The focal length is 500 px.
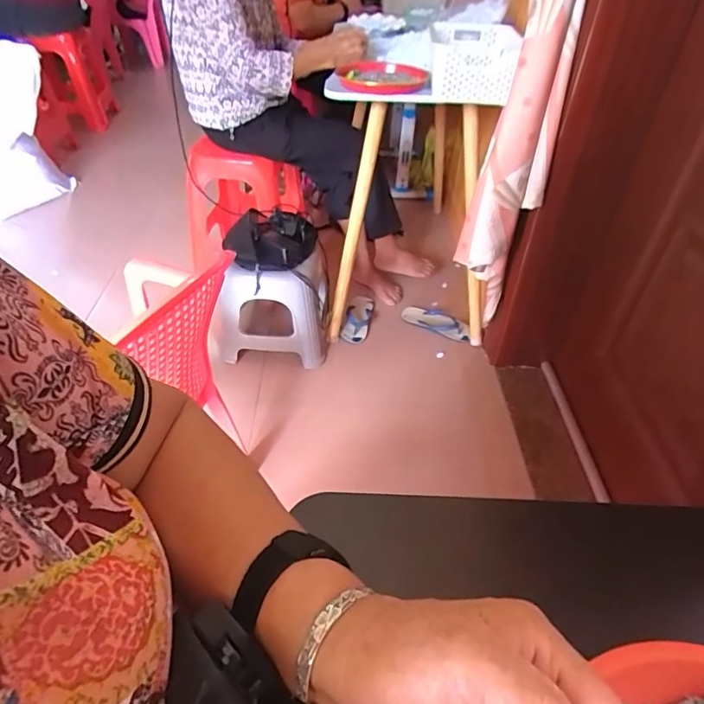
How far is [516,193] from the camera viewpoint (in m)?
1.16

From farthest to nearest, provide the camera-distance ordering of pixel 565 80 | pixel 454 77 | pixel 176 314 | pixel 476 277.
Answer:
pixel 476 277
pixel 454 77
pixel 565 80
pixel 176 314

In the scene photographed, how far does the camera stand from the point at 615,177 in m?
1.04

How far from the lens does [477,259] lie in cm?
128.9

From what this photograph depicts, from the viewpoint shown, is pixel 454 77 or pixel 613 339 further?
pixel 613 339

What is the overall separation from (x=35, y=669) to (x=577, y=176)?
1.18 metres

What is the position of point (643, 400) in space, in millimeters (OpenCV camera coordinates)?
(699, 115, 1195)

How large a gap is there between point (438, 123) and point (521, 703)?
7.802 feet

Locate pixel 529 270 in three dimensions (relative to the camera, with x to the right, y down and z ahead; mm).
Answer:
(480, -221, 1349)

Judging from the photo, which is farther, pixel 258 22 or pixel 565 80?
pixel 258 22

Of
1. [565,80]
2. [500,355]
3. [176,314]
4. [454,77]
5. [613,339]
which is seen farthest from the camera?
[500,355]

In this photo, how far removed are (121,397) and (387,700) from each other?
19.8 cm

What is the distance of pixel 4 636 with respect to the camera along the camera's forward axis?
0.569ft

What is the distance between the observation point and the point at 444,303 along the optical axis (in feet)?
6.12

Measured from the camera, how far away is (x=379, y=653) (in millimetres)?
188

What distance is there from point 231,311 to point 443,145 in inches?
55.93

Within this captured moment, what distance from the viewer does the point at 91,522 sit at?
0.22 meters

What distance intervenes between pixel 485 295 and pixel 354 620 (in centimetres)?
138.5

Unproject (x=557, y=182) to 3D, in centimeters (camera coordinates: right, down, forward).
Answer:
(45.1, -37.1, 109.5)

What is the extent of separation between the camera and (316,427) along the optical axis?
1505 mm

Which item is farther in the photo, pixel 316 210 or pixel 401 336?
pixel 316 210

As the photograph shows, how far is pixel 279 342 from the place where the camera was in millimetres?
1470

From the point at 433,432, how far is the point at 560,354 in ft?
1.46
